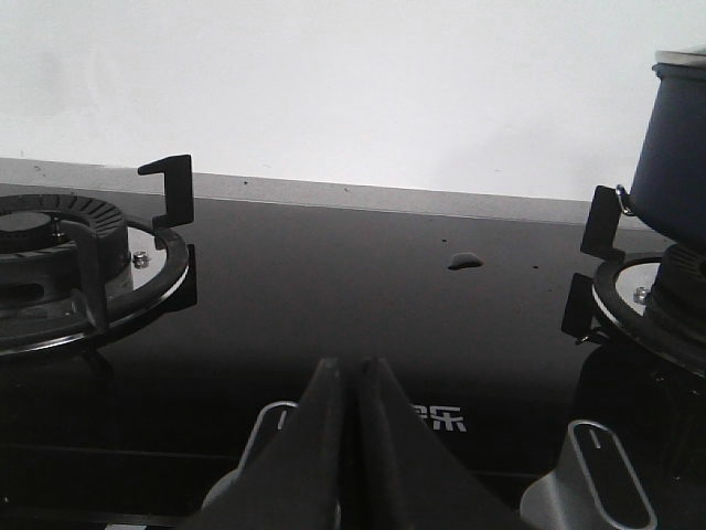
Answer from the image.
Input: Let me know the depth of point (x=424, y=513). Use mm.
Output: I'd say 64 mm.
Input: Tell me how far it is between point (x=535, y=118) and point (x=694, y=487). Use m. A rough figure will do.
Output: 0.40 m
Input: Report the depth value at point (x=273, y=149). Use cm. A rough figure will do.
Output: About 55 cm from the camera.
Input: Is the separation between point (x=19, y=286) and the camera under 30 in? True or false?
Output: true
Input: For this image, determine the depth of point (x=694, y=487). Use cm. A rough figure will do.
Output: Around 21 cm.
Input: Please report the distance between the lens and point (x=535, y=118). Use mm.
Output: About 540 mm from the camera.
